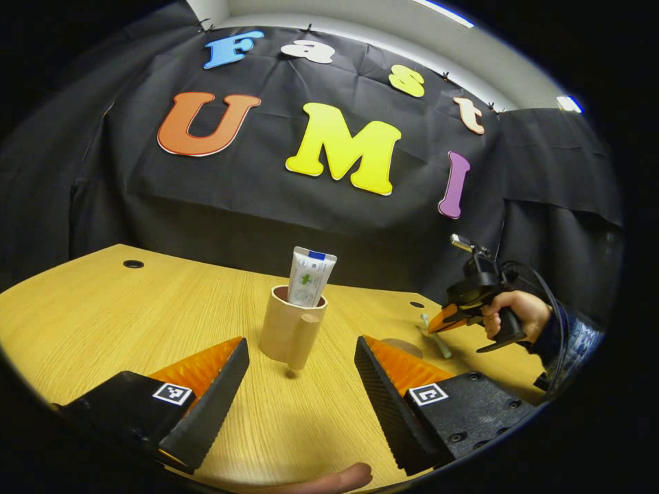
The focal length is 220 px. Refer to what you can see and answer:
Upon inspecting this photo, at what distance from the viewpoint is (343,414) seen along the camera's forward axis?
16.0cm

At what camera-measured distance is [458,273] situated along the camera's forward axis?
79.8cm

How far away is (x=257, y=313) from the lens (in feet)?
1.165

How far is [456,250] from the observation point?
0.787 metres

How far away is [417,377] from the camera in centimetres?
8.9

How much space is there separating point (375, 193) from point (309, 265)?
1.664 ft

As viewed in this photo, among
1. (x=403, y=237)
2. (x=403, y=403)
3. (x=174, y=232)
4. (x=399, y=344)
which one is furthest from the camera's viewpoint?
(x=403, y=237)

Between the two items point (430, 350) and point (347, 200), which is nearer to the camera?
point (430, 350)

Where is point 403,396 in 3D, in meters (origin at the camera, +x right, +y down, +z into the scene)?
(0.036, 0.075, 0.072)

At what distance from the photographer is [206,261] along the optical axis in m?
0.543

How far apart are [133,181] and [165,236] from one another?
22.4cm

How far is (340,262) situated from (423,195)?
400 mm

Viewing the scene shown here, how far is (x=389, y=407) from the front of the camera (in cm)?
7.2

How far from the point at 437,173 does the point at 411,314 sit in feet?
1.905

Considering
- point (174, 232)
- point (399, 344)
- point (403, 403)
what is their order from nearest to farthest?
point (403, 403) → point (399, 344) → point (174, 232)

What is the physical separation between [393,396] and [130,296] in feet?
1.246

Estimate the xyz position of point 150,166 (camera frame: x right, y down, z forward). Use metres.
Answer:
(-0.500, -0.270, 0.430)

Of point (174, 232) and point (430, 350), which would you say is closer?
point (430, 350)

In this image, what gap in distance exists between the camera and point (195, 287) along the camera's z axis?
14.49 inches

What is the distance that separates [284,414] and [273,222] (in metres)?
0.519

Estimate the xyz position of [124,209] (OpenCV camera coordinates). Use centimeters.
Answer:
(-58.7, -13.1, 41.9)

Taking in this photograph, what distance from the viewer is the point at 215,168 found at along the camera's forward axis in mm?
508

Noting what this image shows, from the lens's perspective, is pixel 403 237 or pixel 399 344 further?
pixel 403 237
